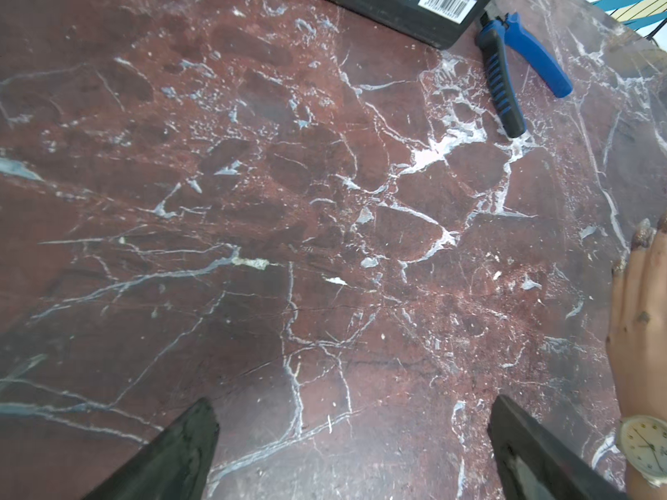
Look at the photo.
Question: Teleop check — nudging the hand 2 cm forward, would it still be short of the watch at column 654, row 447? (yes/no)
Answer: Yes

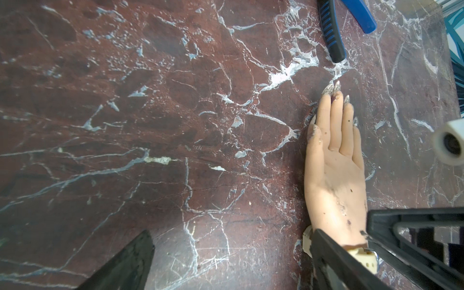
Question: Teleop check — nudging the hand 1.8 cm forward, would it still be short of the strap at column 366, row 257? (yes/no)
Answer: Yes

